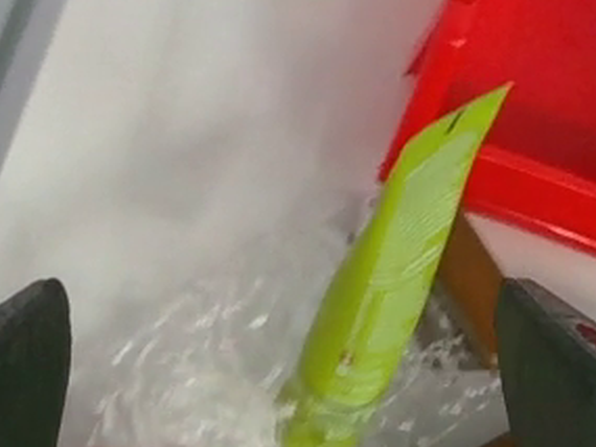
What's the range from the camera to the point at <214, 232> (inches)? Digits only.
13.7

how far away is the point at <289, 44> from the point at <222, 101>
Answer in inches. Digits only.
1.4

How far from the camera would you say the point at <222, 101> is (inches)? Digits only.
14.0

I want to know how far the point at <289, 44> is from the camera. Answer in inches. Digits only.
14.3

